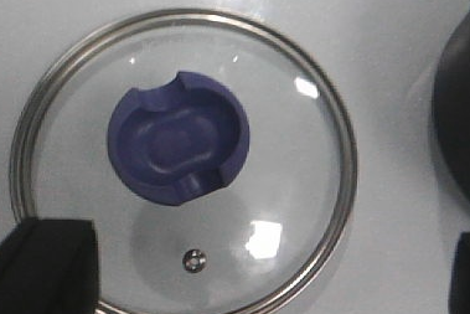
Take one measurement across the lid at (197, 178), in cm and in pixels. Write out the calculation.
Actual size ≈ 17.1 cm
Edge pixels: (83, 39), (293, 295)
Size in the image = √((293 - 83)² + (295 - 39)²) = 331 px
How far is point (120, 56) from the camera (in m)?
0.332
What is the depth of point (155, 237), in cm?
30.7
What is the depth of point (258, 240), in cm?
31.0
